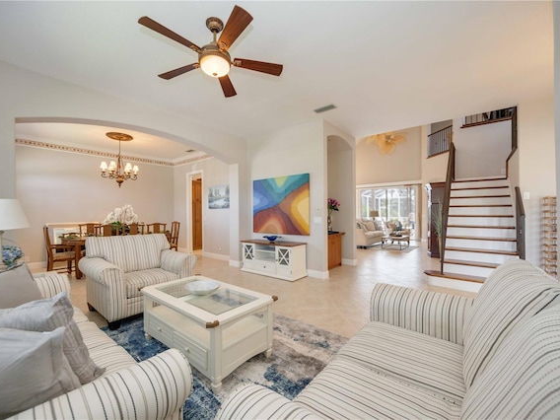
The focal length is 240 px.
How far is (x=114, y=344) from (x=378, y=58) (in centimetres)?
331

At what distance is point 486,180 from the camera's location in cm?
557

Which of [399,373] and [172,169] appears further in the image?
[172,169]

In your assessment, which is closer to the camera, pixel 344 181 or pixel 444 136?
pixel 344 181

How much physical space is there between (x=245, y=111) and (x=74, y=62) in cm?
211

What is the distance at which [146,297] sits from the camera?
2.23m

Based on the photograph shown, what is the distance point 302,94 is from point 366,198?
8.94m

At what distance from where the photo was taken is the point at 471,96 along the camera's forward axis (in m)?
3.47

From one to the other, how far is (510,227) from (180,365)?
534cm

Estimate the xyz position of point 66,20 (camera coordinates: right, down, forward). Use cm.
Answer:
(-179, -159, 202)

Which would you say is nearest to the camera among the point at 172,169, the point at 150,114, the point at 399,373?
the point at 399,373

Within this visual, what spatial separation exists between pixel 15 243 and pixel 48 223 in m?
3.29

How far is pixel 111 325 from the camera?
2408 millimetres

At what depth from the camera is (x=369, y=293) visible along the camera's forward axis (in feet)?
11.7

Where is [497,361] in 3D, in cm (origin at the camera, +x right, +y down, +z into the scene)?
(66, 46, 75)

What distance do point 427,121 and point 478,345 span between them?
14.7ft

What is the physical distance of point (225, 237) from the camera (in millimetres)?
6080

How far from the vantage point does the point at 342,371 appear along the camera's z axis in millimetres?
1134

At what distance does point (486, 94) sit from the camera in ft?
11.2

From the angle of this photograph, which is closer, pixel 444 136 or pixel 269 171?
pixel 269 171

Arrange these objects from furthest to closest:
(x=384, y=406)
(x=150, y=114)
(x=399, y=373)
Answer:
(x=150, y=114) → (x=399, y=373) → (x=384, y=406)

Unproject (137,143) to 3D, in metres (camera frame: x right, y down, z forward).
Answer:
(-3.31, -1.55, 5.60)

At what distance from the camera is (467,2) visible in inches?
75.7
